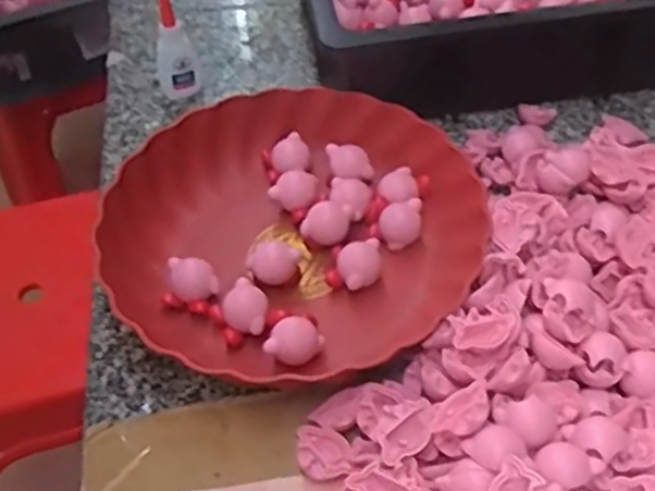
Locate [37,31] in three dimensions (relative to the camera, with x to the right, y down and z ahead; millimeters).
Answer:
(-341, -252, 944)

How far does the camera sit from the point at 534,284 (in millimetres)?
444

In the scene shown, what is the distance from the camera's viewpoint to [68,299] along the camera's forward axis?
844 mm

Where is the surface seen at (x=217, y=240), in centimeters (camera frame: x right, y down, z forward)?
(-7.9, -0.4, 55.9)

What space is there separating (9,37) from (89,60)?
108mm

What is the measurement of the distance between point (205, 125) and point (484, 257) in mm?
223

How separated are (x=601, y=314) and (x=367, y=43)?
0.248 meters

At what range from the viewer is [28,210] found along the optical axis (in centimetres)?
88.9

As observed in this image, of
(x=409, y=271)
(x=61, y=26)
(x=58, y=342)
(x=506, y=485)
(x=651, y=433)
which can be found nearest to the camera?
(x=506, y=485)

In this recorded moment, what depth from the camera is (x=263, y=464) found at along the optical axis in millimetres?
420

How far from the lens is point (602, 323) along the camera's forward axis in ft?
1.424

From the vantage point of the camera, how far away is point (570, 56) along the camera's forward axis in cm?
61.8

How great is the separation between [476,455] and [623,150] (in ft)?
0.918

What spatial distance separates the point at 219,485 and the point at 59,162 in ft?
3.542

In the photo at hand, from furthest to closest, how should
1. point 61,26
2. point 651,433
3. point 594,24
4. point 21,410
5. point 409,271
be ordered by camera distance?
1. point 61,26
2. point 21,410
3. point 594,24
4. point 409,271
5. point 651,433

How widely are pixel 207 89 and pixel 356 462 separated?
1.192ft

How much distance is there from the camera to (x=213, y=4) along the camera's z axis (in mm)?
731

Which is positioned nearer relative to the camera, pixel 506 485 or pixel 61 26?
pixel 506 485

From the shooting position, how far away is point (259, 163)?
569 millimetres

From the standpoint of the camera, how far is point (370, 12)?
2.112 feet

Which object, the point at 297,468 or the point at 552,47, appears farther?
the point at 552,47

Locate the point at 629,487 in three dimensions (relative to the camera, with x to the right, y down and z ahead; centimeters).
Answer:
(15.2, 12.1, 37.4)

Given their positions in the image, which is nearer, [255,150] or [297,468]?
[297,468]
